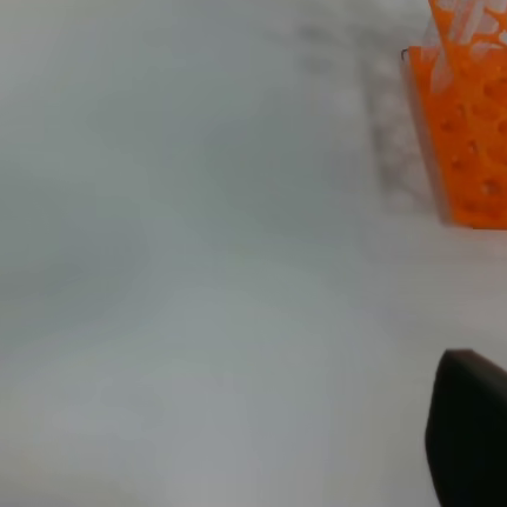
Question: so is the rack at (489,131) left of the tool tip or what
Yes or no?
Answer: No.

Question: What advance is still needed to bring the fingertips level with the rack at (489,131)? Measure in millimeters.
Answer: Approximately 346 mm.

